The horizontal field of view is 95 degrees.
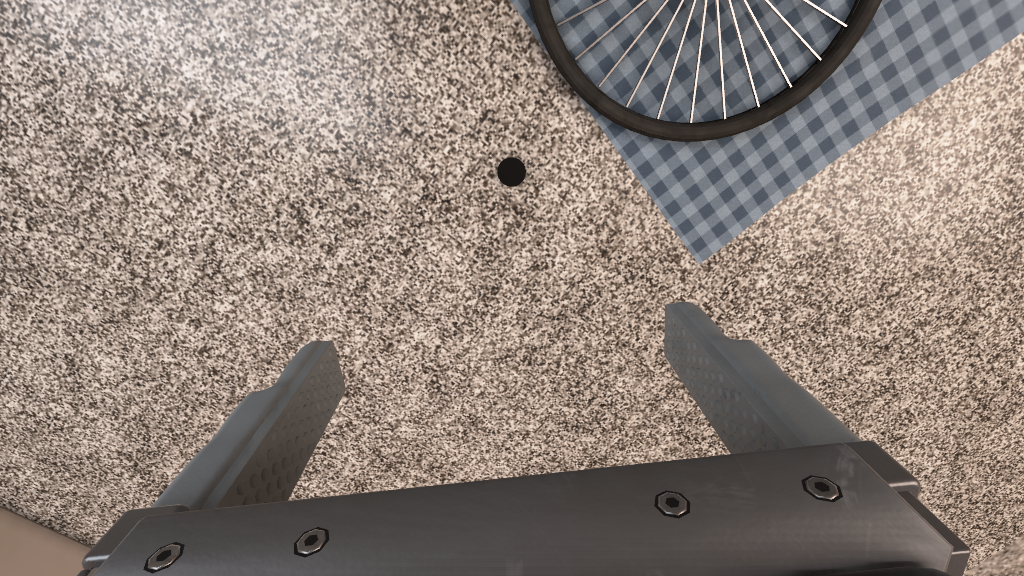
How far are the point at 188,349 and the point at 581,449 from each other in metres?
0.929

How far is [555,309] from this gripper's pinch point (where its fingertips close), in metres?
0.878

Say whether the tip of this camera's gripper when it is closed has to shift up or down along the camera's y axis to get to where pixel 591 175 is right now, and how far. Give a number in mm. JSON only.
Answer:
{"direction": "up", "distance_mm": 242}

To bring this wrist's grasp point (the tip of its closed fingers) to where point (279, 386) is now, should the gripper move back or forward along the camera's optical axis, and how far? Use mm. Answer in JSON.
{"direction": "back", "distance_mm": 31}

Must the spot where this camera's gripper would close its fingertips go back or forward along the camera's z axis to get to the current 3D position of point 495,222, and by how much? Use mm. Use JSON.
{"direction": "forward", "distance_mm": 801}

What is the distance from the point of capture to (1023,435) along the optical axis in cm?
118.6

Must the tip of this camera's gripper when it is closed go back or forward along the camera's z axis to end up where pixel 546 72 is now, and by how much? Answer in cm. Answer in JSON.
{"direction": "forward", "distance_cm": 70.6}

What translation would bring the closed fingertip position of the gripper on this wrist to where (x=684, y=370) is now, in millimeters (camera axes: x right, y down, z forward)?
(56, 5, -19)

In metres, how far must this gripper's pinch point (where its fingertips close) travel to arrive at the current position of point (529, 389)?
0.967

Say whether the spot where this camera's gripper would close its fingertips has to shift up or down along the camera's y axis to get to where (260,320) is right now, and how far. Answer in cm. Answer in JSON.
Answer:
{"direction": "down", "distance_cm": 5.0}

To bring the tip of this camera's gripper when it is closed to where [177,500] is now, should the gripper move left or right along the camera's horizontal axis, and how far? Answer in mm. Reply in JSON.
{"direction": "left", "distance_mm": 63}

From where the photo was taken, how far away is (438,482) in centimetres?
119.3

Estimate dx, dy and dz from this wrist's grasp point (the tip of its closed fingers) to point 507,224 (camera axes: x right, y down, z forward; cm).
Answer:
(-0.6, -14.9, 80.3)

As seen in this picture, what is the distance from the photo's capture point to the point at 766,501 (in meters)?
0.065

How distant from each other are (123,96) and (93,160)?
0.143 m

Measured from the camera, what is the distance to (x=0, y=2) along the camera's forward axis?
31.87 inches

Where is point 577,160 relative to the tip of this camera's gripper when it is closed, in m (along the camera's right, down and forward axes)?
(0.131, -0.268, 0.762)

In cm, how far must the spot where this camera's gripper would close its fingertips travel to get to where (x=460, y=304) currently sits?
86.9

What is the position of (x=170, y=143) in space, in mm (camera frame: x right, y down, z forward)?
(-643, -272, 896)

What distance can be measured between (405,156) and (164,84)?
44.3 cm
